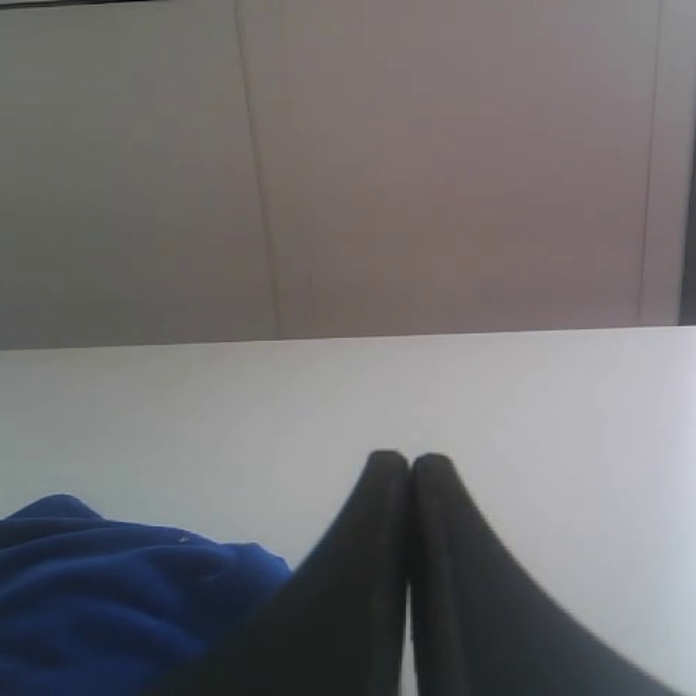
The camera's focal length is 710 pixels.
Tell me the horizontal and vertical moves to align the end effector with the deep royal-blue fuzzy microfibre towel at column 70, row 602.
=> 18.2 cm to the left and 21.3 cm down to line up with the deep royal-blue fuzzy microfibre towel.
